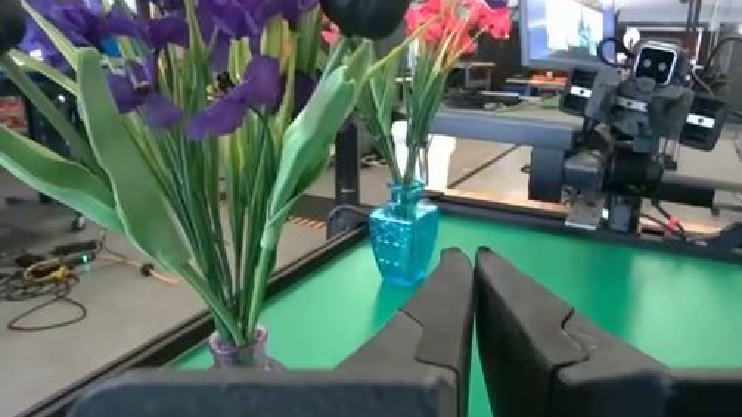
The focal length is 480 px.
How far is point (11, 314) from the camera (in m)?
2.036
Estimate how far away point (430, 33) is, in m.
0.503
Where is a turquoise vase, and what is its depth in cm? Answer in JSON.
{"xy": [404, 220], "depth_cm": 56.0}
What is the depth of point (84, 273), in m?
2.429
